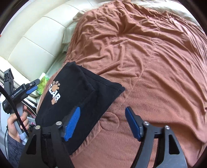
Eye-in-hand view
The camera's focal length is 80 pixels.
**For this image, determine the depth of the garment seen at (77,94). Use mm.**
240mm.

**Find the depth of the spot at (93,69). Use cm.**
Looks like 28.5cm.

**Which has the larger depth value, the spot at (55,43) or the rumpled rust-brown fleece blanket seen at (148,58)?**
It would be the spot at (55,43).

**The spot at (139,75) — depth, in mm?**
The spot at (139,75) sits about 205mm away.

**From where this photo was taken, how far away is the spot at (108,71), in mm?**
Roughly 254mm from the viewpoint.

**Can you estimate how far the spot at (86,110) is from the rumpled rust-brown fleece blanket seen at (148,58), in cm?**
Best guess: 24.5cm.

